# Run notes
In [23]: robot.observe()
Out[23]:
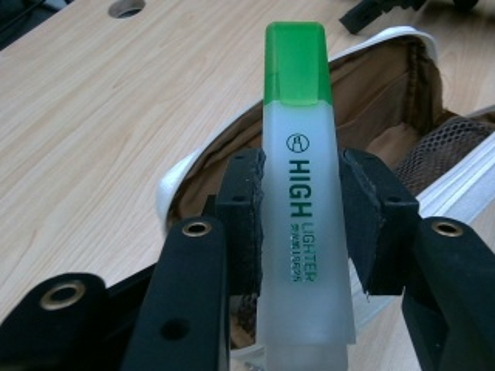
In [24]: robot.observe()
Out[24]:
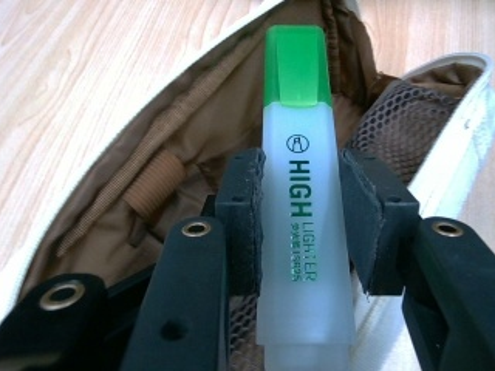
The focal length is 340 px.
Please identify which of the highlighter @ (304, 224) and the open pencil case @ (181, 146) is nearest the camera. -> The highlighter
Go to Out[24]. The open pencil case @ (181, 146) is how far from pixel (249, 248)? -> ~6.9 cm
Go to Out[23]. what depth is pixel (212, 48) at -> ~38.3 cm
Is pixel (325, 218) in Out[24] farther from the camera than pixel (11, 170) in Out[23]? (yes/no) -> No
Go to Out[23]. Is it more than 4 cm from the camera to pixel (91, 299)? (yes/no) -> Yes
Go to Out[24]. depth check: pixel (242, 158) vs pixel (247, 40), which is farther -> Pixel (247, 40)
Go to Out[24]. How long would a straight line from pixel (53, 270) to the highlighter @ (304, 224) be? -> ~8.4 cm
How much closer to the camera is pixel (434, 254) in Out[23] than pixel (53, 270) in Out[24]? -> 5.1 cm
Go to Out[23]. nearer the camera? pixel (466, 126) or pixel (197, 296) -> Pixel (197, 296)
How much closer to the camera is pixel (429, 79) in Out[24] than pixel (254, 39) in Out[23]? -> 21.3 cm
